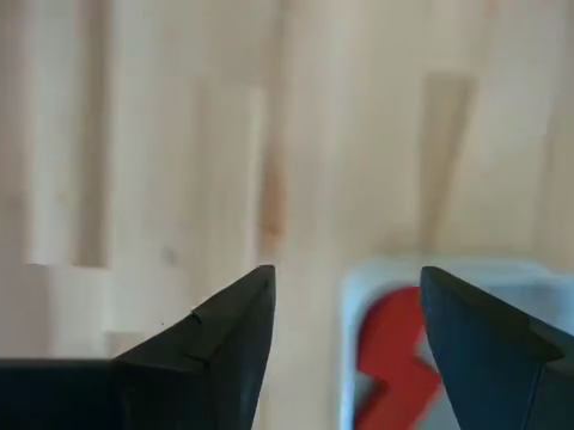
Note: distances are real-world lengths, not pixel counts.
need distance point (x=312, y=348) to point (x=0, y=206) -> 20.5 cm
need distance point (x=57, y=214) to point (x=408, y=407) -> 24.1 cm
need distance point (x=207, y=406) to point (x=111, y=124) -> 21.2 cm
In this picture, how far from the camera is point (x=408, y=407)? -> 23.2 cm
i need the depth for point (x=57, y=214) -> 23.9 cm
